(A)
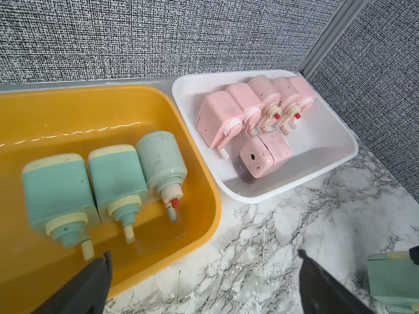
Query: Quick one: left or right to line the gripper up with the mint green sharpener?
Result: left
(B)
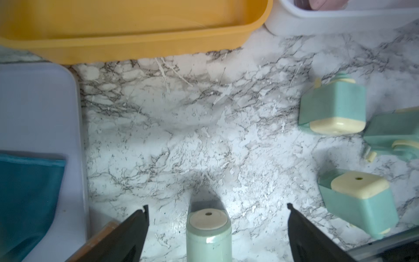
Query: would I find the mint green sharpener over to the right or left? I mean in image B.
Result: right
